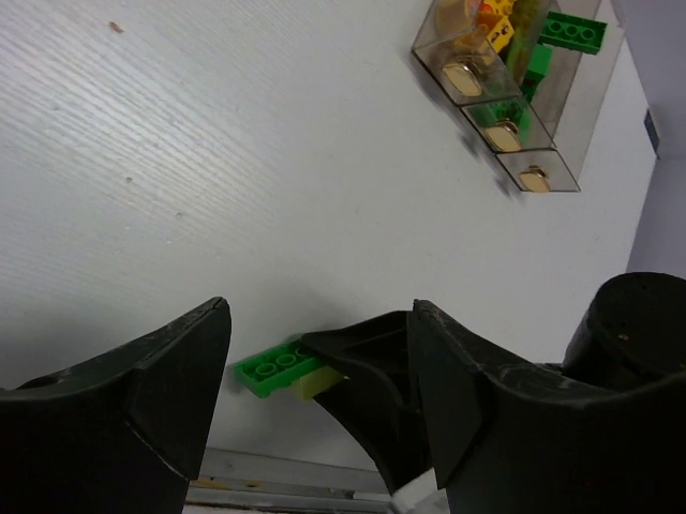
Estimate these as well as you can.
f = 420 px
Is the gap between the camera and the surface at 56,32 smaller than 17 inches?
Yes
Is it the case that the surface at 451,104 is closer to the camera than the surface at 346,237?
No
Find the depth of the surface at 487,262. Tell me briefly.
Roughly 18.7 inches from the viewpoint.
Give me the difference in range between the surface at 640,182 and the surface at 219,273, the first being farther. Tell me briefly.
I'd say 19.5 inches.
